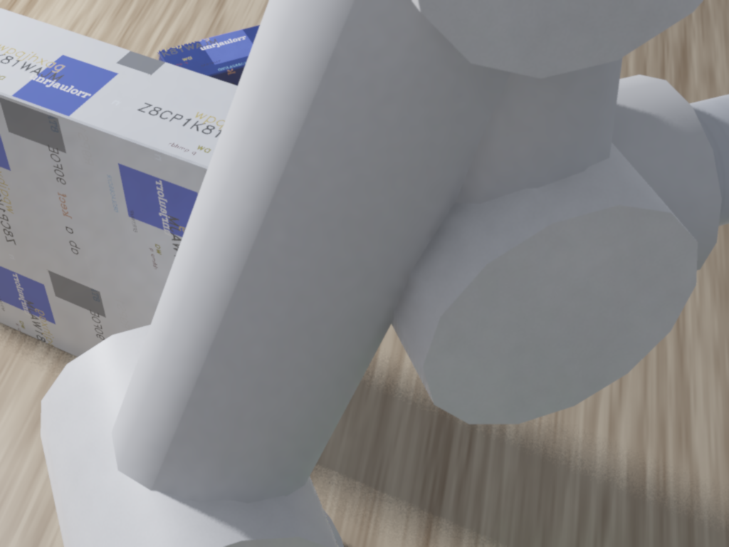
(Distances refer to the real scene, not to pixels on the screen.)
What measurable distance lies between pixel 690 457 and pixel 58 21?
23.39 inches

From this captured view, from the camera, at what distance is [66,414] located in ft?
1.445

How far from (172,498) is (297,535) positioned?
0.047m

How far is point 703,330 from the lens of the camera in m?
0.652

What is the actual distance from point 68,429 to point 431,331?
6.79 inches

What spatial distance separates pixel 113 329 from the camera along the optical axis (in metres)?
0.592

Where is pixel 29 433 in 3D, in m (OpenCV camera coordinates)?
(-0.183, 0.087, 0.596)

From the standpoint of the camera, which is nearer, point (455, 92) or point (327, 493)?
point (455, 92)

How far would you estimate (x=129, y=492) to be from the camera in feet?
1.317

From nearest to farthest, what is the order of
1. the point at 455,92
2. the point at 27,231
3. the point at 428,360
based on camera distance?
1. the point at 455,92
2. the point at 428,360
3. the point at 27,231

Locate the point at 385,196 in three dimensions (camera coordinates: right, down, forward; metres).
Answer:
(0.006, -0.022, 0.316)

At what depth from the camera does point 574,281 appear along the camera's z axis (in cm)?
35.0

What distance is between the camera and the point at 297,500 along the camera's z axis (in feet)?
1.354

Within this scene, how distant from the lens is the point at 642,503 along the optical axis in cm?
56.8

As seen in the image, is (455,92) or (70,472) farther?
(70,472)

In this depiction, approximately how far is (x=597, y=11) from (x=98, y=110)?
0.282 metres

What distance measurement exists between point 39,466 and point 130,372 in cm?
17.8

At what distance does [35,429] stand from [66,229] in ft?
0.398

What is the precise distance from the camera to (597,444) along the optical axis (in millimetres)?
593

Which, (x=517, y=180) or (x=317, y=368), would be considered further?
(x=317, y=368)

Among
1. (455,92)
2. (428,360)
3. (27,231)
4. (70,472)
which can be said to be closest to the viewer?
(455,92)

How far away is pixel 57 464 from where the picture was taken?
1.432 feet

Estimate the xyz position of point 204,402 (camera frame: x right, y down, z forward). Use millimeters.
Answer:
(-54, 43, 369)
